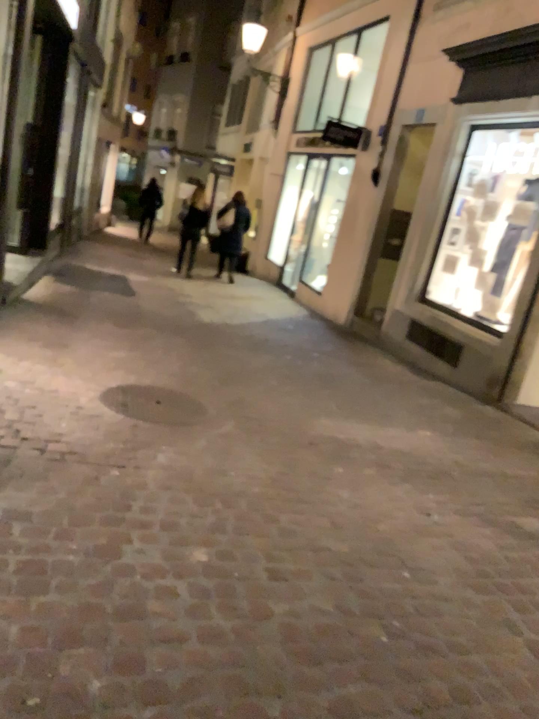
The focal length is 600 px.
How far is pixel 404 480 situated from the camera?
331 cm

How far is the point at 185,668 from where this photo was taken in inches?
64.6

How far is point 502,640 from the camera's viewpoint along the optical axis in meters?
2.07

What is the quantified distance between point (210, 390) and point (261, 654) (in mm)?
2516

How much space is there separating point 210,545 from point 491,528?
1.46 metres

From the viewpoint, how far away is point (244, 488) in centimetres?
278

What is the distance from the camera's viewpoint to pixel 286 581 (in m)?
2.13

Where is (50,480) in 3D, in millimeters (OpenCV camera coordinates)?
(-890, 525, 2457)

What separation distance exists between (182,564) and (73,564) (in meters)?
0.37

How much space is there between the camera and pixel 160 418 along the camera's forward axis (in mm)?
3430

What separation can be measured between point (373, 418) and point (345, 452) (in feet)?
2.70

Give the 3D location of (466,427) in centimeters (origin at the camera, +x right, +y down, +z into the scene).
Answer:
(148, 56, 452)

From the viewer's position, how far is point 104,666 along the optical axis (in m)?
1.59

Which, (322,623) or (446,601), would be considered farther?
(446,601)

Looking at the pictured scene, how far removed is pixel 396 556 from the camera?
2459 mm

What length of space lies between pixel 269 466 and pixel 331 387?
190cm

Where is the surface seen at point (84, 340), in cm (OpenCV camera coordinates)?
(-142, -9, 463)

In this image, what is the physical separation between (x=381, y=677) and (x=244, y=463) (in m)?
1.44

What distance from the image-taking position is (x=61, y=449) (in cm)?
276
